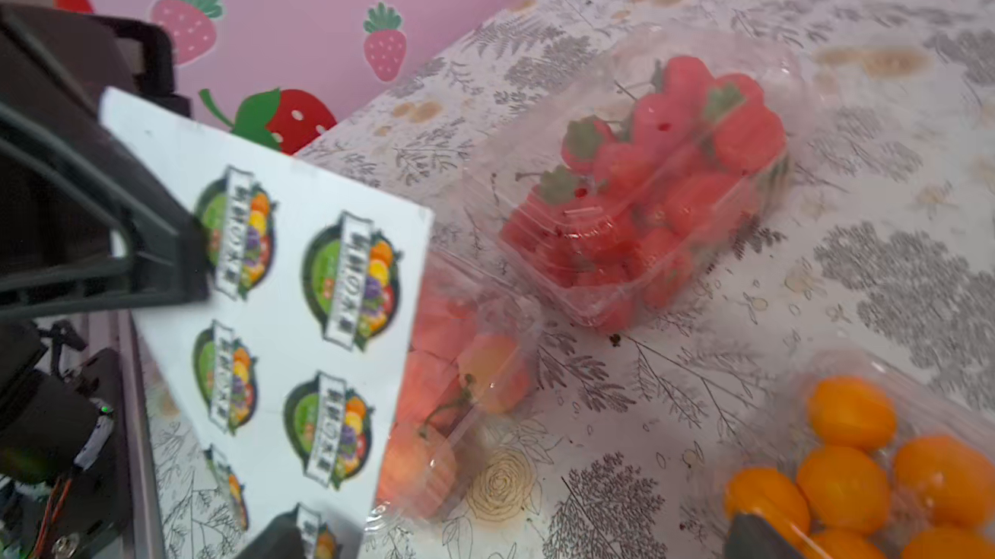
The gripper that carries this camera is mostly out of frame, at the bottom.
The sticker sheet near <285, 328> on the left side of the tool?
yes
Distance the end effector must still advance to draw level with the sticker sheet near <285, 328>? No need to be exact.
roughly 12 millimetres
